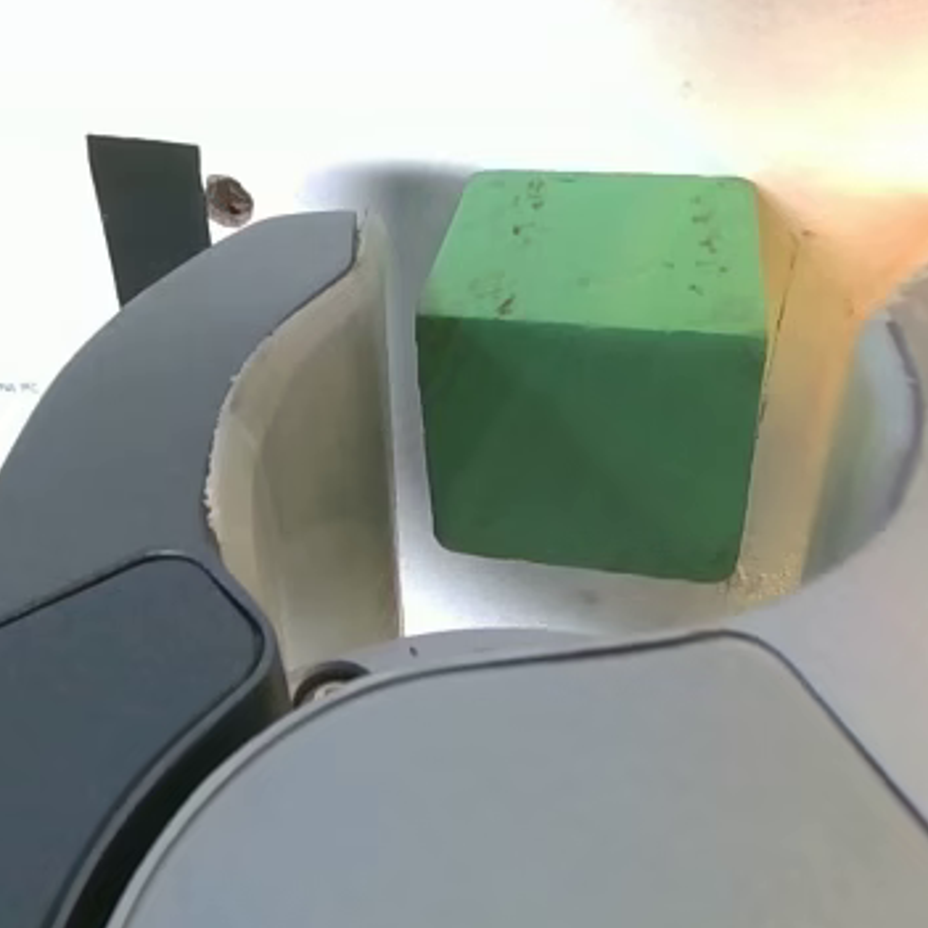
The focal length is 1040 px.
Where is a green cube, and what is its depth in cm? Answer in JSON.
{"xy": [593, 308], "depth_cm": 12.0}
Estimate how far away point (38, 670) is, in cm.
6.9
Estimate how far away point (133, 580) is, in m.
0.074
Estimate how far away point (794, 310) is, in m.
0.155
